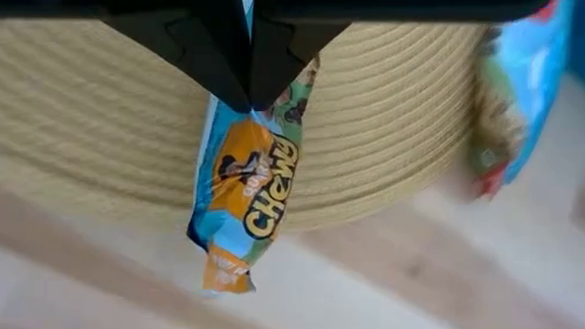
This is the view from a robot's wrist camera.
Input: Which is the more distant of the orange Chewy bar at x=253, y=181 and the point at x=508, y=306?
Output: the point at x=508, y=306
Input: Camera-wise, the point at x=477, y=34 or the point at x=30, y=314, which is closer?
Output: the point at x=30, y=314
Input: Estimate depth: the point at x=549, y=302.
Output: 20.9 cm
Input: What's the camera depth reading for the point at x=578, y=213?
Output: 22.4 cm
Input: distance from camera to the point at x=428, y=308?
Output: 17.3 cm
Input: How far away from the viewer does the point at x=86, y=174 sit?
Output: 11.5 cm
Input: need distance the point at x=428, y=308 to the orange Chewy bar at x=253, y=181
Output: 11.6 cm
